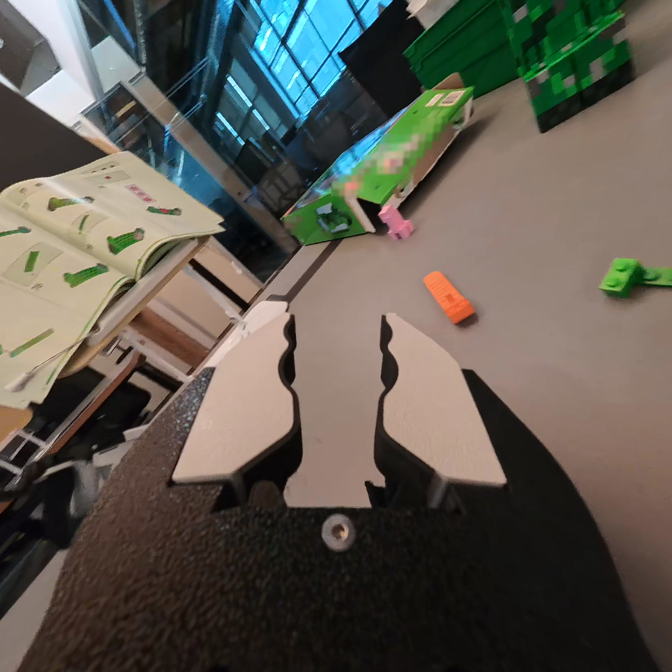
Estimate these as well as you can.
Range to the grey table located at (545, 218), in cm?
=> 20.8cm from the camera.
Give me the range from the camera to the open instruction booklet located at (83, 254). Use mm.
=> Its depth is about 340mm.
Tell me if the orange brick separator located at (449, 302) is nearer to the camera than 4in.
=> Nope
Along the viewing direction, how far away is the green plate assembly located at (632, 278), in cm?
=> The camera is 13.5cm from the green plate assembly located at (632, 278).
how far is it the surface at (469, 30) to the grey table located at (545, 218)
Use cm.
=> About 42.3cm.
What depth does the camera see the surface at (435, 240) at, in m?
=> The depth is 0.288m.
